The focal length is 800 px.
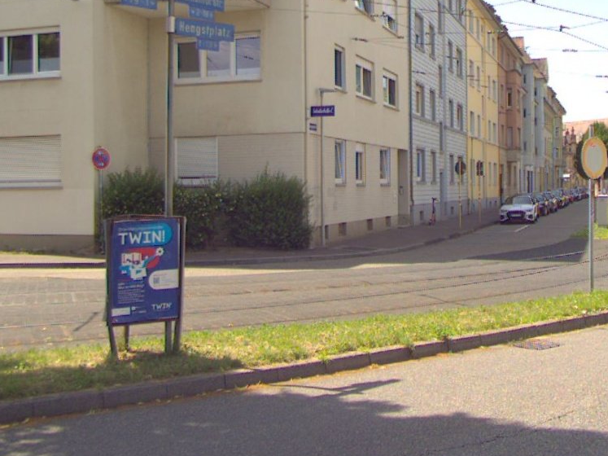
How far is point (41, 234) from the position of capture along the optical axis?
23.3 meters

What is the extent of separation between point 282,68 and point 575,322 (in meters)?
15.5

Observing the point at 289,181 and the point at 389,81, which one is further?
the point at 389,81

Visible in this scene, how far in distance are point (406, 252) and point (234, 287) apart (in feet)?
27.8

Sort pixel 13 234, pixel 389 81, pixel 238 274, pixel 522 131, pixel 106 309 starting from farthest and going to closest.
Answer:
pixel 522 131
pixel 389 81
pixel 13 234
pixel 238 274
pixel 106 309

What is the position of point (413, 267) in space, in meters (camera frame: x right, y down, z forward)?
(2.29, 0.80, 16.80)

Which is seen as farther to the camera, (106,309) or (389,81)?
(389,81)

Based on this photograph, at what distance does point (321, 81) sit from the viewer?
2520cm

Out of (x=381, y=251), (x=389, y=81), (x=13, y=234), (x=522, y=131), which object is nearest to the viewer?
(x=381, y=251)

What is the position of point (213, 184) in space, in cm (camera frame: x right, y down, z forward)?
(-259, -122, 2326)

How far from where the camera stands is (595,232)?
27.0m

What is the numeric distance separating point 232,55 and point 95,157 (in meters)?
8.38

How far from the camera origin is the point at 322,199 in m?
25.4

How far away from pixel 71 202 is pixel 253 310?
1296 cm

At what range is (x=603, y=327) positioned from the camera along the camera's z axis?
359 inches

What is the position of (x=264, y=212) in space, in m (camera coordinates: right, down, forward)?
(-1.12, -0.45, 22.78)

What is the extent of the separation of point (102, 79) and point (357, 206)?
1015cm

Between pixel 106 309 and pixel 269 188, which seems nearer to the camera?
pixel 106 309

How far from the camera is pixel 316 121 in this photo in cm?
2454

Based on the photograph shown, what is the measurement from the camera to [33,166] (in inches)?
922

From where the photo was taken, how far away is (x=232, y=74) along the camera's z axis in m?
24.0

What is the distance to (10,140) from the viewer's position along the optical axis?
23.7m

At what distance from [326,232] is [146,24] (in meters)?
8.45
